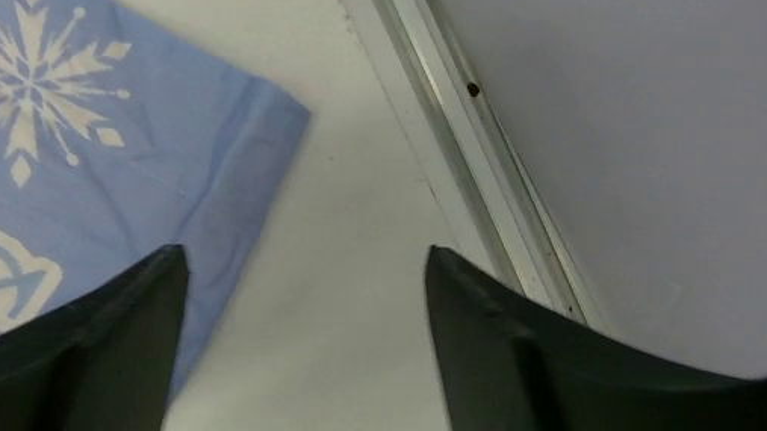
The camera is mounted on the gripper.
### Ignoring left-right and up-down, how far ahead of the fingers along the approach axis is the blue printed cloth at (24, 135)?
About 0.069 m

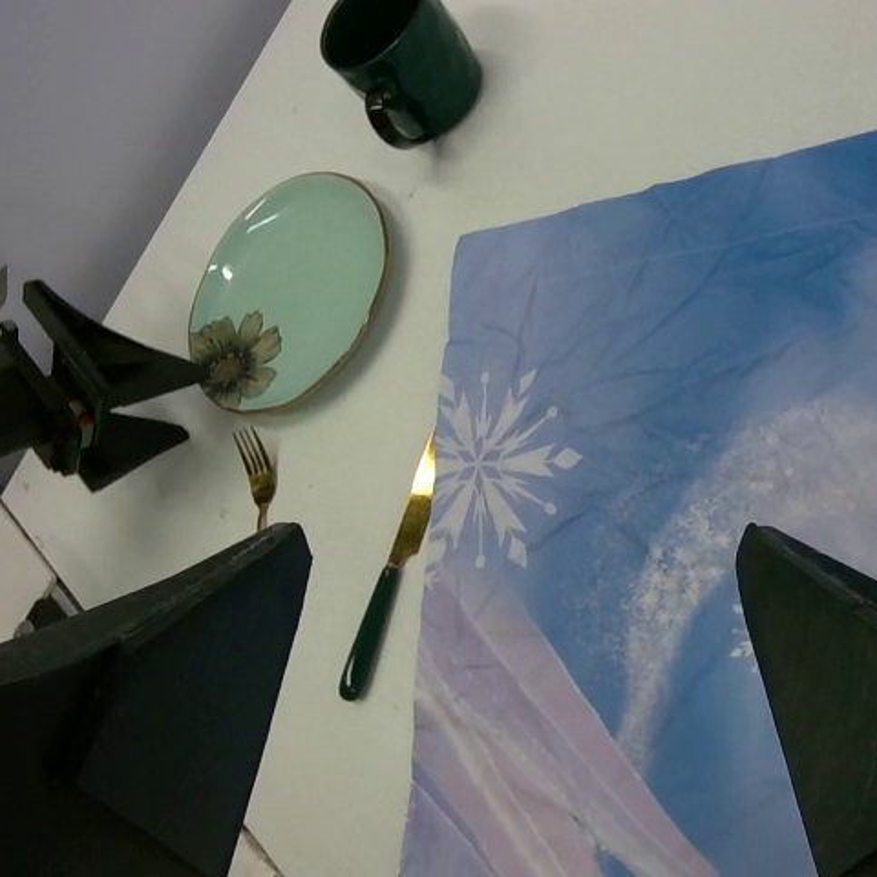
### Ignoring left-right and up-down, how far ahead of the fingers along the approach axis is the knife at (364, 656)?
About 0.099 m

